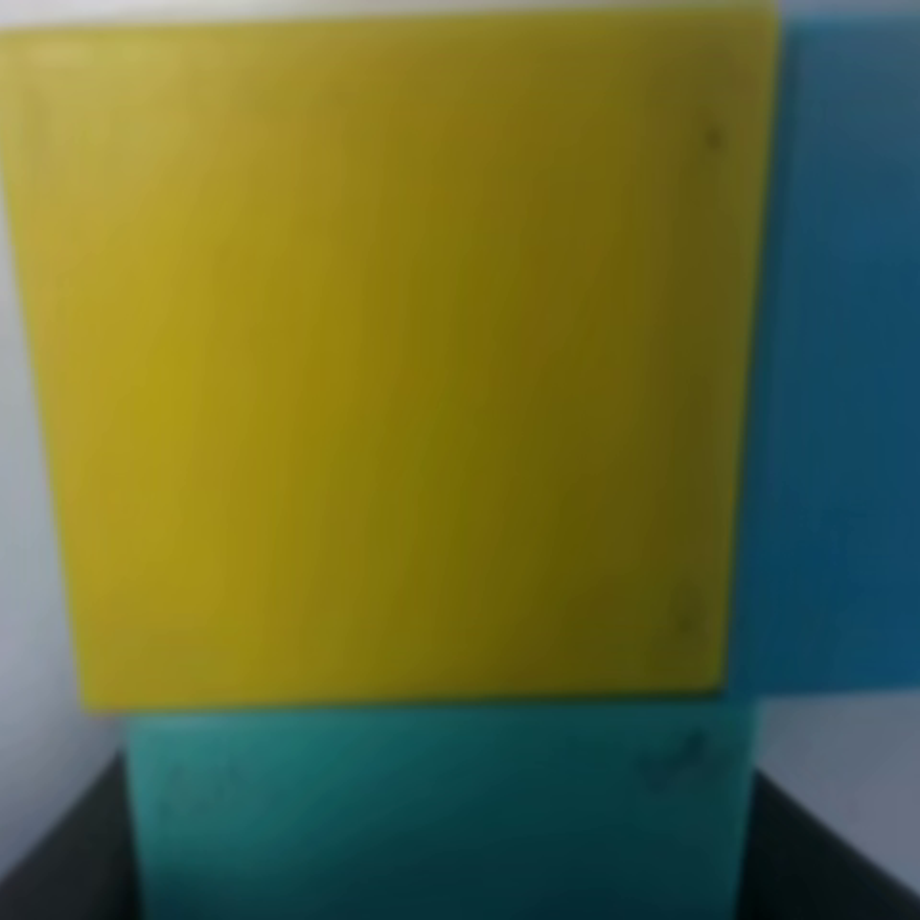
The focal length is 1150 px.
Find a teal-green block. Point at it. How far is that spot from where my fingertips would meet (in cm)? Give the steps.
Where the fingertips would meet: at (401, 763), depth ≈ 12.0 cm
Teal-green block: at (437, 807), depth ≈ 9.0 cm
Forward = object depth - fingertip depth = 9.0 - 12.0 = -3.0 cm
Right of the fingertips ≈ 0.2 cm
Down from the fingertips ≈ -0.4 cm
Distance = sqrt(forward^2 + right^2 + down^2) = sqrt((-3.0)^2 + 0.2^2 + (-0.4)^2) = 3.0 cm
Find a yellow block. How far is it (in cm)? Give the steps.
Position in the image: (380, 367)
Opposite edges: (37, 370), (747, 348)
Span in the image = sqrt((747 - 37)^2 + (370 - 348)^2) = 710 px
True span ≈ 4.8 cm
Depth = focal length * true span / span in the image = 1150 * 4.8 / 710 = 7.8 cm
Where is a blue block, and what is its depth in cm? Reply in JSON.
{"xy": [869, 367], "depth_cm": 8.0}
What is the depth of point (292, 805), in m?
0.090
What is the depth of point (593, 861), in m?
0.092
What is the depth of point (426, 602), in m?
0.084
